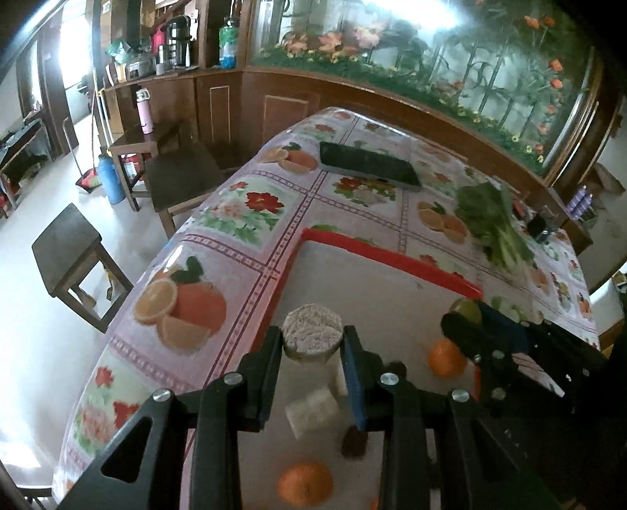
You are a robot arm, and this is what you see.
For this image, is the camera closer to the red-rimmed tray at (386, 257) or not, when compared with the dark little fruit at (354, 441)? No
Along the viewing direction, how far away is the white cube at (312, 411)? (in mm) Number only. 130
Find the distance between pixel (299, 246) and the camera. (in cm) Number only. 20.7
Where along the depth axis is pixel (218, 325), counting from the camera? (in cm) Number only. 17.3
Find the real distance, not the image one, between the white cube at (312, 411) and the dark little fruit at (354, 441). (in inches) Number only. 1.9
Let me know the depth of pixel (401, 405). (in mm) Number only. 63
